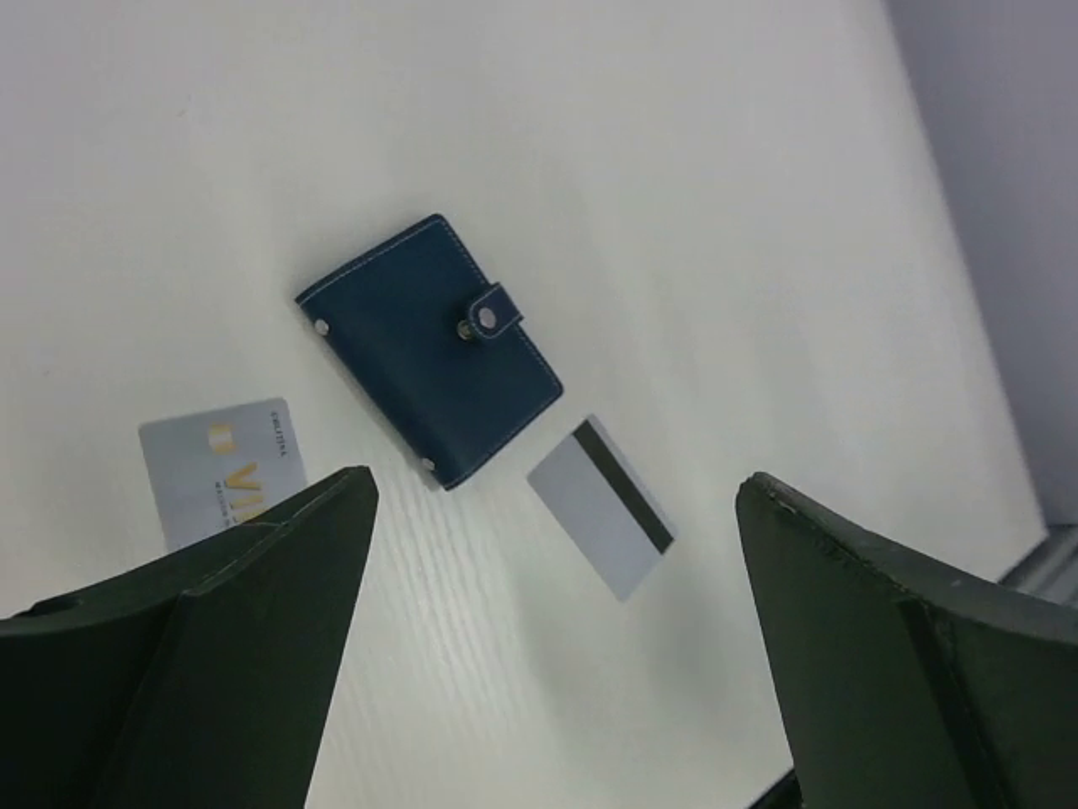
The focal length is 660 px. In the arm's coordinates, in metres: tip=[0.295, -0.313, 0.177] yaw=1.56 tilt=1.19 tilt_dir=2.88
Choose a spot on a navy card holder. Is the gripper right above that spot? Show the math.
Navy card holder: at (413, 319)
Where the gripper would land: (361, 527)
Error right in the picture ≈ 0.011 m
Error up in the picture ≈ 0.088 m
Picture right, in the arm's axes = (cos(yaw), sin(yaw)) = (cos(1.56), sin(1.56)) = (0.011, 1.000)
Picture up, in the arm's axes = (-sin(yaw), cos(yaw)) = (-1.000, 0.011)
Move = error right × picture right + error up × picture up = 0.011 × (0.011, 1.000) + 0.088 × (-1.000, 0.011) = (-0.088, 0.012) m
Goal = tip + move = (0.295, -0.313) + (-0.088, 0.012) = (0.207, -0.301) m
Distance to move = √((-0.088)² + 0.012²) = 0.089 m
Lined up (within 0.02 m)? 0.089 ≥ 0.02, so no
